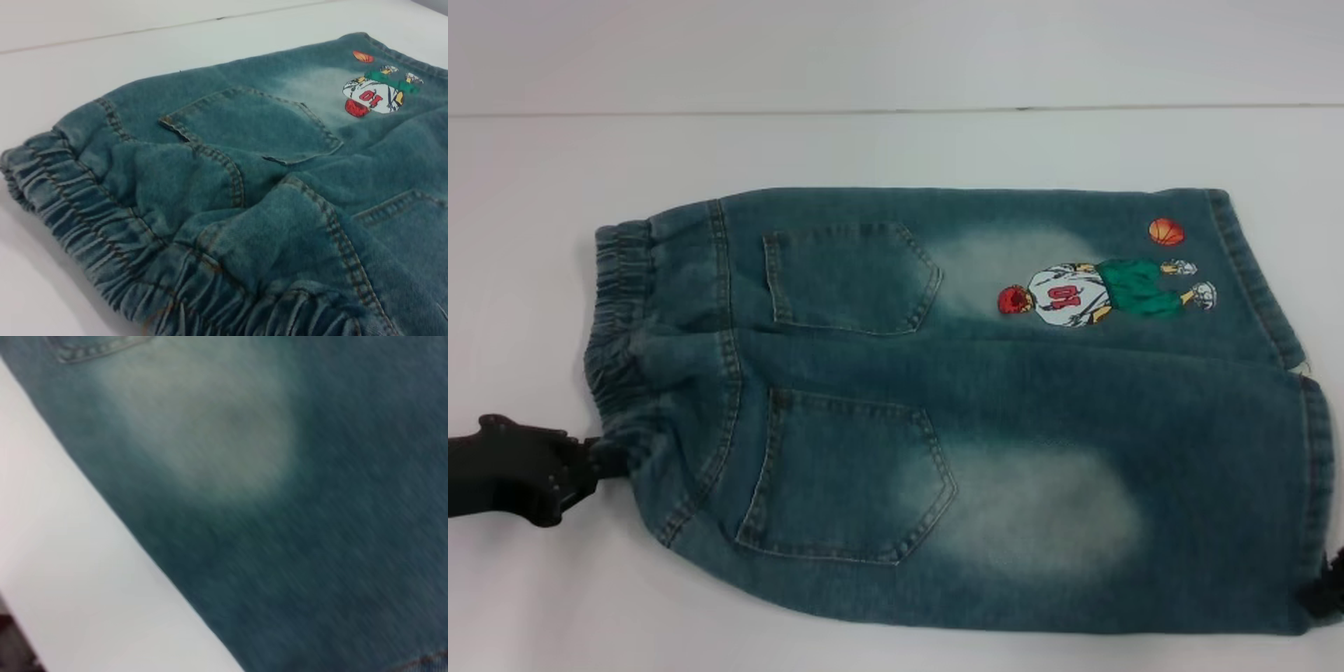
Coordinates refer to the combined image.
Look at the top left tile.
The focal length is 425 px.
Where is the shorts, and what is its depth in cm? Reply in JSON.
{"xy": [280, 190], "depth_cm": 27.9}
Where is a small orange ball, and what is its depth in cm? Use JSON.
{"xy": [363, 56], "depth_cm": 53.5}
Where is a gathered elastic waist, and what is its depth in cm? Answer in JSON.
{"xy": [106, 252], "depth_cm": 24.3}
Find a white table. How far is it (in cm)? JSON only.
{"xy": [106, 49], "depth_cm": 42.0}
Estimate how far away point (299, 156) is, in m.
0.340
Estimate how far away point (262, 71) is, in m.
0.442
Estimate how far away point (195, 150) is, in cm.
30.7
